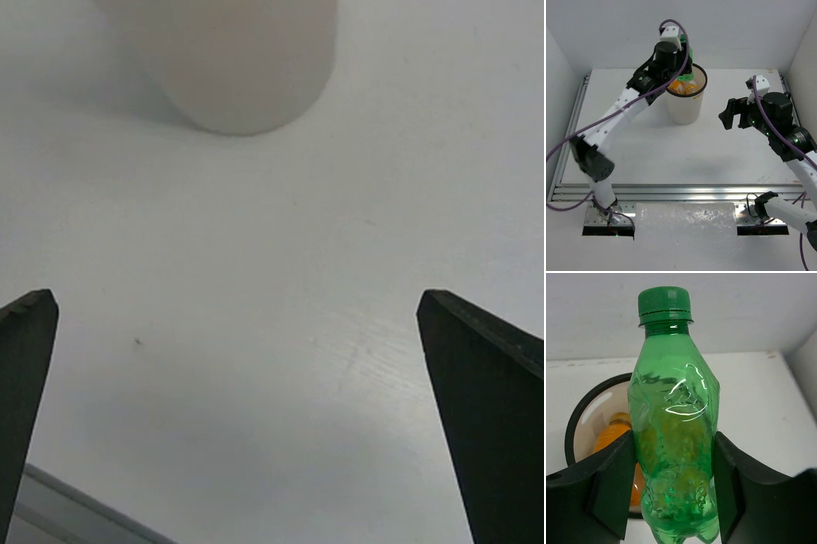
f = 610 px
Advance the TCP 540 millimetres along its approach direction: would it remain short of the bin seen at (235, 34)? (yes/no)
no

